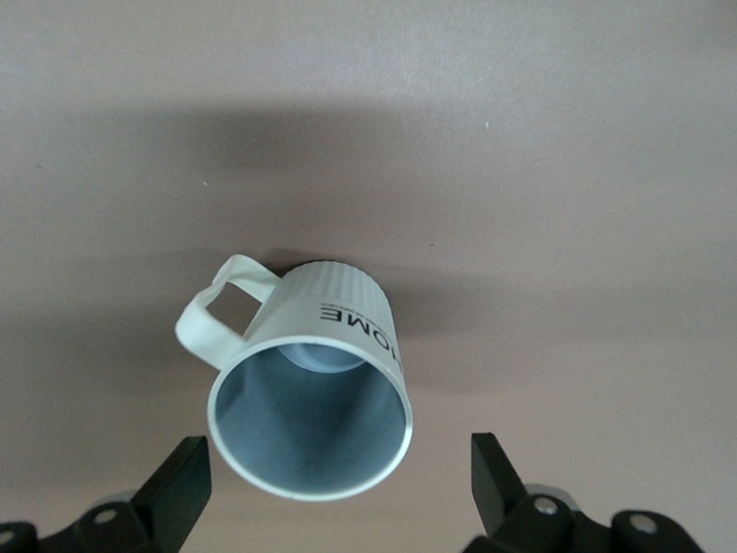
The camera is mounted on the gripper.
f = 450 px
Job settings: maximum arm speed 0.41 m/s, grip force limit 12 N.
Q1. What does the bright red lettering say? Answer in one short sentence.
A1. The lettering isn't red; it is dark, and only part of the word can be seen.

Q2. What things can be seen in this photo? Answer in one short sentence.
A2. A white mug with lettering and two black gripper fingers are in view against a plain greyish-beige surface.

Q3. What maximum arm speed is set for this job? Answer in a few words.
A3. 0.41 m/s

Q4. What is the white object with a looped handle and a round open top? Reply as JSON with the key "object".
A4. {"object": "mug"}

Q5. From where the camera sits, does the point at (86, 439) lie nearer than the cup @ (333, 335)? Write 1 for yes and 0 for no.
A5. 0

